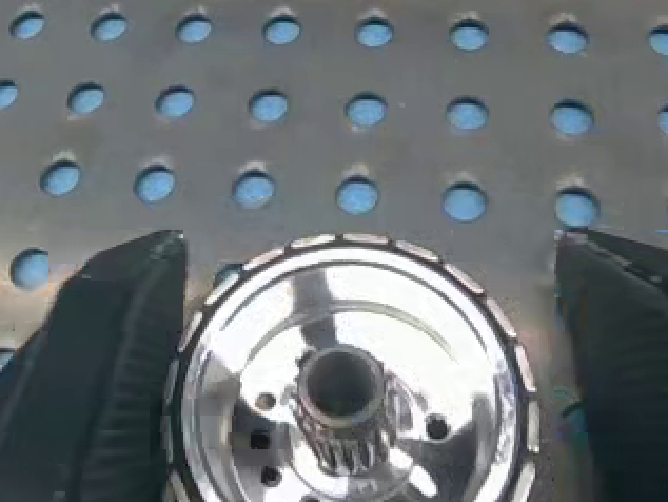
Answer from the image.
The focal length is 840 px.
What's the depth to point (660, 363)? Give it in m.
Point (660, 363) sits about 0.081m away.
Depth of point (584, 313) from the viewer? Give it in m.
It's about 0.106m away.
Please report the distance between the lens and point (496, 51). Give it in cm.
About 14.2cm.
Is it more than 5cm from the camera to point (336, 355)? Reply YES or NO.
YES
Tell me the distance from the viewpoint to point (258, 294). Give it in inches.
3.9in, roughly.
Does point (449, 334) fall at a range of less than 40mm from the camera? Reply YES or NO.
NO
